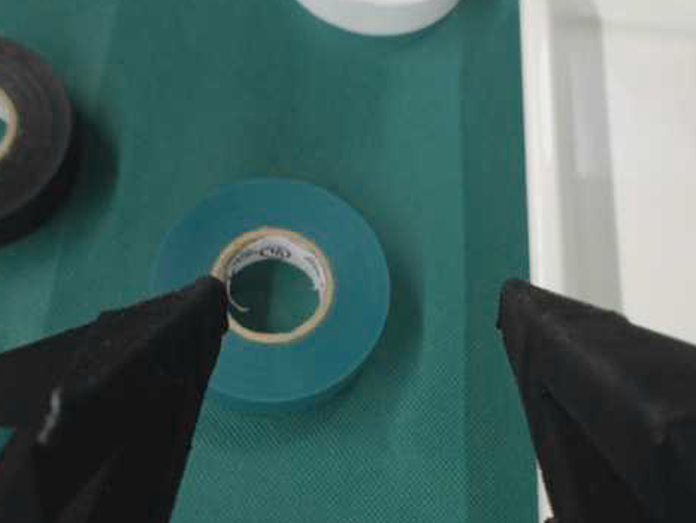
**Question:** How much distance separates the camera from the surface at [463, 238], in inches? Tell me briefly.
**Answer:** The distance from the camera to the surface at [463, 238] is 12.9 in.

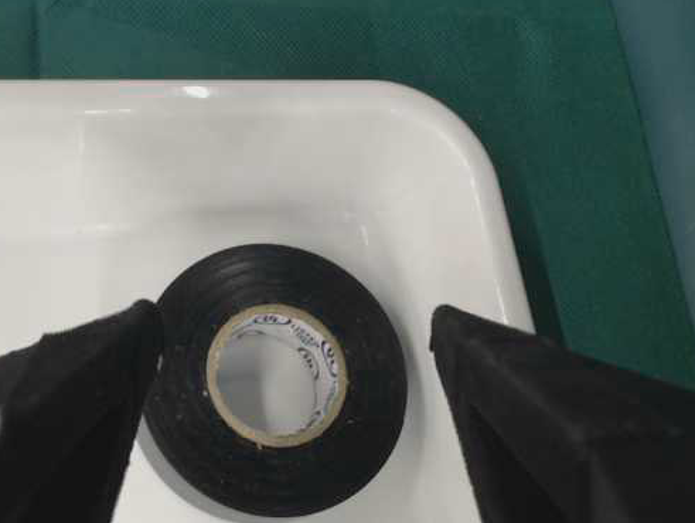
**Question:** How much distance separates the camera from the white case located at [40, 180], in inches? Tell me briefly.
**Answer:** The distance from the camera to the white case located at [40, 180] is 9.1 in.

